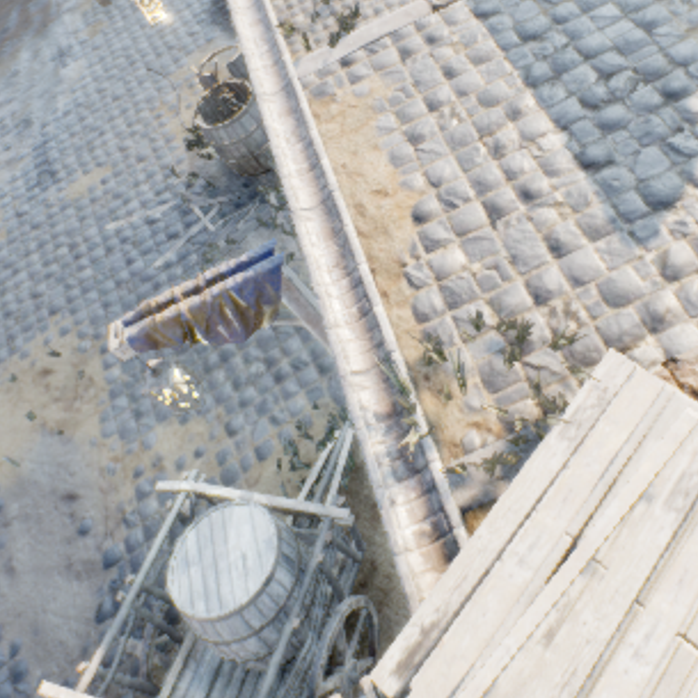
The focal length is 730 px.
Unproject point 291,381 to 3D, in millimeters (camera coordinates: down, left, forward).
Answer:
(304, 641, 9018)

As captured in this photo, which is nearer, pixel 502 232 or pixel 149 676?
pixel 502 232

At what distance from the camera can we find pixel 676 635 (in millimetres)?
3397

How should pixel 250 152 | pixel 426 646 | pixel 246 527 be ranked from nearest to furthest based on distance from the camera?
pixel 426 646 → pixel 246 527 → pixel 250 152

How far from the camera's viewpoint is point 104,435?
976 cm

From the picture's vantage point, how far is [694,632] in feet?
11.1

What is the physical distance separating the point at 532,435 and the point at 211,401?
5.82 meters

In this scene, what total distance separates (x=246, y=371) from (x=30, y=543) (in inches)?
121

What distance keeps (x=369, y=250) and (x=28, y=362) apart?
24.1 ft

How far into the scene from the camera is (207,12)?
13.5 meters

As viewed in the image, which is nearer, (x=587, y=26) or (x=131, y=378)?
(x=587, y=26)

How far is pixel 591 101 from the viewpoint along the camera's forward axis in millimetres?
5003

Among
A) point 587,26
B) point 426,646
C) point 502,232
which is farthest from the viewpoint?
point 587,26

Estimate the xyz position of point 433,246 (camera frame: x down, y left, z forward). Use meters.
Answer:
(-0.73, -0.60, 5.00)

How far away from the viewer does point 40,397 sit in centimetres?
1048

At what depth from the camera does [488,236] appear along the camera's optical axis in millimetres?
4851

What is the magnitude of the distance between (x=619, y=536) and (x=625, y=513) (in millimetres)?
111

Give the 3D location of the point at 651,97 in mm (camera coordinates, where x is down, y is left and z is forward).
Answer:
(-1790, -2160, 4820)

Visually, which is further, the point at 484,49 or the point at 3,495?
the point at 3,495

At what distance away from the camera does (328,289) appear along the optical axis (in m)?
5.11

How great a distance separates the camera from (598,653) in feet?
11.4

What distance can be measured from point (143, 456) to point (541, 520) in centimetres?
651

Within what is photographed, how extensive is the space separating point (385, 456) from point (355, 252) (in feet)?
4.82
